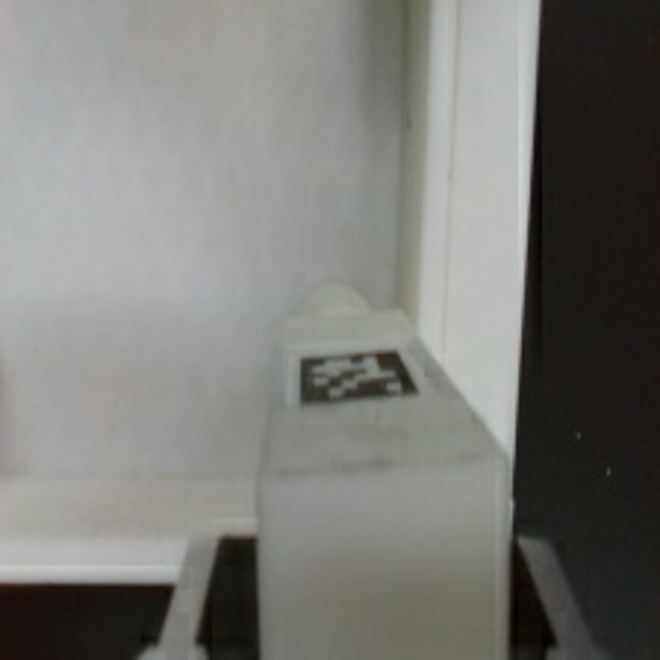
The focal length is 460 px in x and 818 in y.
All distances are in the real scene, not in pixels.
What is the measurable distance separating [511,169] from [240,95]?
75mm

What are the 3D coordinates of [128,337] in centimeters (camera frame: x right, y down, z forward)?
(-6.1, 0.2, 13.9)

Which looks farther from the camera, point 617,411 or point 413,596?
point 617,411

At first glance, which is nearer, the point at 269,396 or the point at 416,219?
the point at 416,219

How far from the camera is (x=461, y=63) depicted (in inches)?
4.45

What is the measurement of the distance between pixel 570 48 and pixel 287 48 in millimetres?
86

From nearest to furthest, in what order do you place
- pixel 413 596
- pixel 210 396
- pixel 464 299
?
pixel 413 596 < pixel 464 299 < pixel 210 396

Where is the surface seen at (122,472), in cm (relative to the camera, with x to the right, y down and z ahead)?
(-6.5, 2.5, 14.2)

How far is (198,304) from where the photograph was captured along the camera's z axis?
0.458 feet

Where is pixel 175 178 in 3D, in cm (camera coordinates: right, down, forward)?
(-4.6, -2.4, 13.6)

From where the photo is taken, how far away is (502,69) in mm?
113

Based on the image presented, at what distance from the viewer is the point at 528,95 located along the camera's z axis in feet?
0.373

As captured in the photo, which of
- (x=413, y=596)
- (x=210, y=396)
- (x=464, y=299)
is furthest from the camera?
(x=210, y=396)

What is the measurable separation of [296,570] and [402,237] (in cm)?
9.2

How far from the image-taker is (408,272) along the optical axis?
0.431 feet

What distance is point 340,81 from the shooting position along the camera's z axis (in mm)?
137

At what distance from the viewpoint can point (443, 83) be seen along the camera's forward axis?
4.49 inches

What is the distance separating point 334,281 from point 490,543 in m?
0.089

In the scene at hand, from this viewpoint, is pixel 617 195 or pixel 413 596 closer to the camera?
pixel 413 596

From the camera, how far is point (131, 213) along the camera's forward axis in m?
0.135

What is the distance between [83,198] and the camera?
134 mm

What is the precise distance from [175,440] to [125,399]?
1.6 cm

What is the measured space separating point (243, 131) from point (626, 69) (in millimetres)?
119
